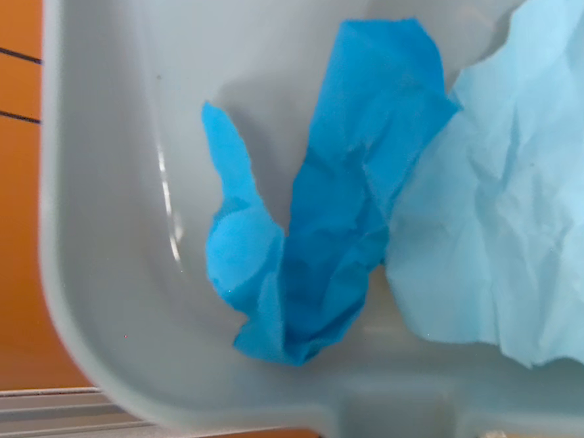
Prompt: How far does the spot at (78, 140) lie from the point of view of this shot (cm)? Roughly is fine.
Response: Approx. 10 cm.

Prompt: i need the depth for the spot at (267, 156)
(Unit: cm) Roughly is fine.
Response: Approx. 10 cm.

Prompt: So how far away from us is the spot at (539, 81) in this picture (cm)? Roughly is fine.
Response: Approx. 8 cm.

